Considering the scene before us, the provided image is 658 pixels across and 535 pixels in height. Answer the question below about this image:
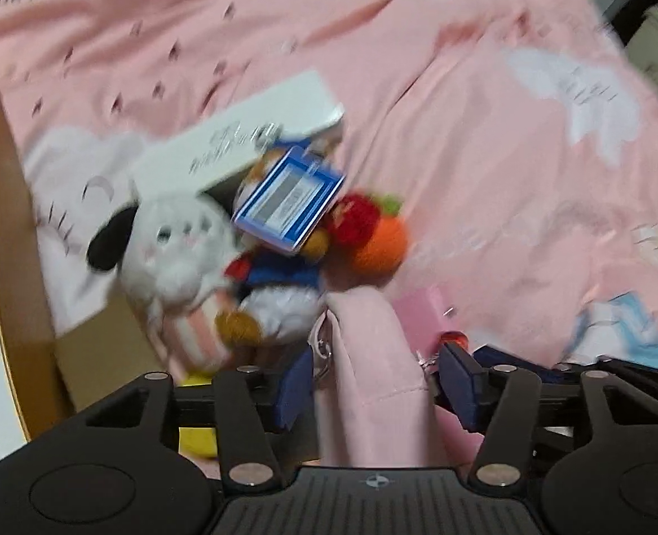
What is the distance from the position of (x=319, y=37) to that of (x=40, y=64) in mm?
284

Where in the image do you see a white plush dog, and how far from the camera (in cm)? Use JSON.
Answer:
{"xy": [166, 241], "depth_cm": 22.7}

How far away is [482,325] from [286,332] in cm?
11.2

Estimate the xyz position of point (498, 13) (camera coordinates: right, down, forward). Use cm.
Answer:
(25.1, -39.2, 52.2)

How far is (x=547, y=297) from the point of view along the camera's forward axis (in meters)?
0.23

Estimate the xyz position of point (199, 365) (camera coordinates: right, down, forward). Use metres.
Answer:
(-0.078, 0.059, 0.239)

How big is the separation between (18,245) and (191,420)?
0.565ft

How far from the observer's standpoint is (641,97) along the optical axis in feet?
1.27

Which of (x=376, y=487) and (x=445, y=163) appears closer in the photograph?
(x=376, y=487)

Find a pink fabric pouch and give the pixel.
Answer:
(368, 371)

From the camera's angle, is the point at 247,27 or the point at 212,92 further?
the point at 247,27

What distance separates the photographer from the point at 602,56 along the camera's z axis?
1.382ft

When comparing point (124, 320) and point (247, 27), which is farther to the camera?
point (247, 27)

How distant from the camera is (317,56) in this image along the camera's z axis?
32.3cm

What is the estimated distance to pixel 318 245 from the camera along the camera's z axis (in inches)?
8.61

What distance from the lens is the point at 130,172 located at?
11.08 inches

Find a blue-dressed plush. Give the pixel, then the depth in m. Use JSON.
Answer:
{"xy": [273, 292], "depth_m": 0.222}

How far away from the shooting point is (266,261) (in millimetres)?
229

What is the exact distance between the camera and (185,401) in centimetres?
9.2

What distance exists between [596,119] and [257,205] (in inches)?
13.67

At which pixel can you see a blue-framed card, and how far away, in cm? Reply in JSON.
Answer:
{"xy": [290, 198], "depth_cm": 21.9}
